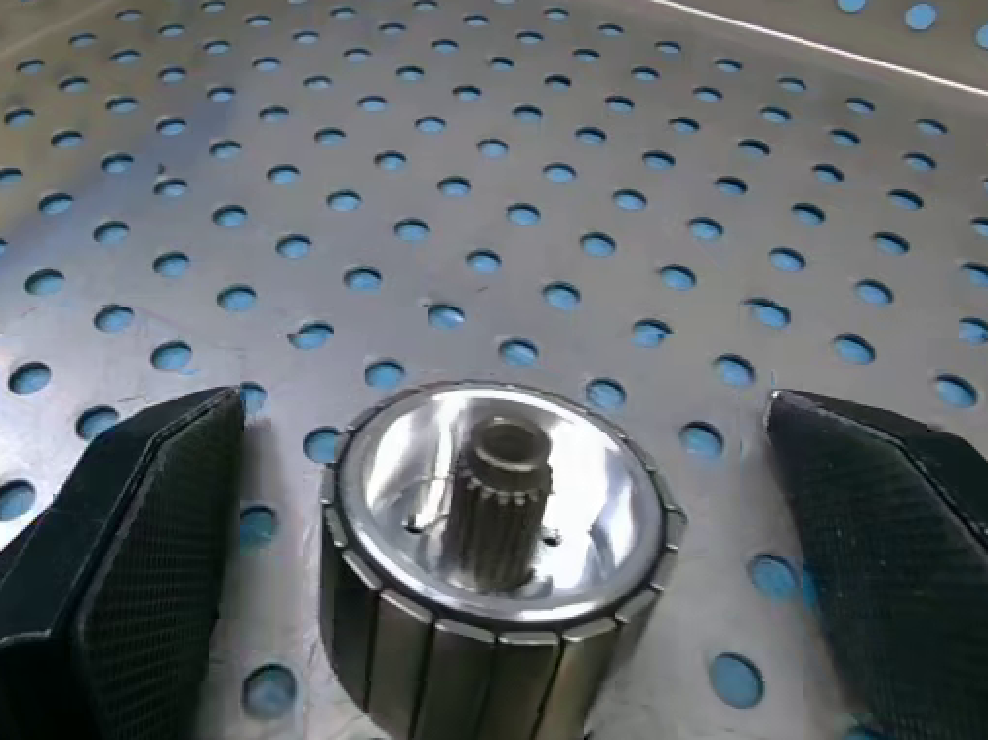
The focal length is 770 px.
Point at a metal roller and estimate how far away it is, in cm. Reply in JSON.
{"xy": [502, 532], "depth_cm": 7.1}
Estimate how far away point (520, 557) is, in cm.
7.2
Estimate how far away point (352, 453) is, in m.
0.08
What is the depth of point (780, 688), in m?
0.09
